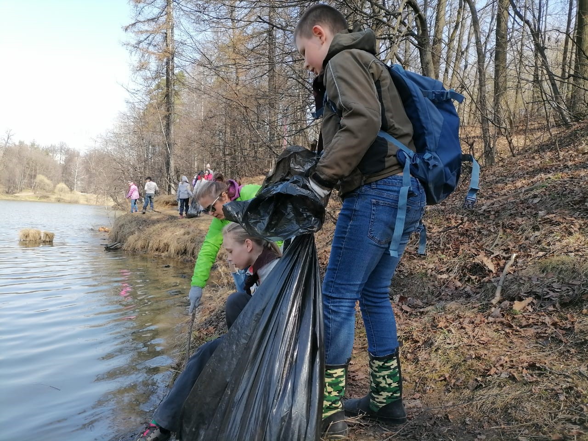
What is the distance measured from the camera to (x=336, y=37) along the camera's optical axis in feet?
6.07

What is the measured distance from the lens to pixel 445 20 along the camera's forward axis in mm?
10352

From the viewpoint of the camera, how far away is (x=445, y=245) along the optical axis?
495cm

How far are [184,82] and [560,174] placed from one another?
20.2 feet

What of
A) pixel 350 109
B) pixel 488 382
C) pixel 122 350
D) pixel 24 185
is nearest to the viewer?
pixel 350 109

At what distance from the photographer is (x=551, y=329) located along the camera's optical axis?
2.74m

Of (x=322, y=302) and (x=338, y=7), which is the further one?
(x=338, y=7)

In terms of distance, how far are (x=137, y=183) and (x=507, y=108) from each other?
18611 mm

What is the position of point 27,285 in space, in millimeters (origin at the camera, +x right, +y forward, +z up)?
(-5080, 8000, -1247)

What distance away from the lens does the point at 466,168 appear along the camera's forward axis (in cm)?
816

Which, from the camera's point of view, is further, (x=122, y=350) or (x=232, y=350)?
(x=122, y=350)

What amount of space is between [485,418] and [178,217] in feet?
50.3

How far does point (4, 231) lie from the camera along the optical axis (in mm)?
18297

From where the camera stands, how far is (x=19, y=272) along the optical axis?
9.34 metres

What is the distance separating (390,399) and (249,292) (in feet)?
3.50

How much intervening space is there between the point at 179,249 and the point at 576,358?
10.8 metres

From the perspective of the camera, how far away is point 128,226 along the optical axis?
51.4 feet

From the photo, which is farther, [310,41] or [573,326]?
[573,326]

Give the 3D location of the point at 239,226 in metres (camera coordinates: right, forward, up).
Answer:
(-0.34, 2.59, -0.04)

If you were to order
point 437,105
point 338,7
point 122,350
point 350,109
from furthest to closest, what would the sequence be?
point 338,7
point 122,350
point 437,105
point 350,109

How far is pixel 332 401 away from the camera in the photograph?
1.95 meters

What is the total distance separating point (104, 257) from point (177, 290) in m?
5.65

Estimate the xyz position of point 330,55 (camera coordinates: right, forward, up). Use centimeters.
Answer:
(17, 188, 74)
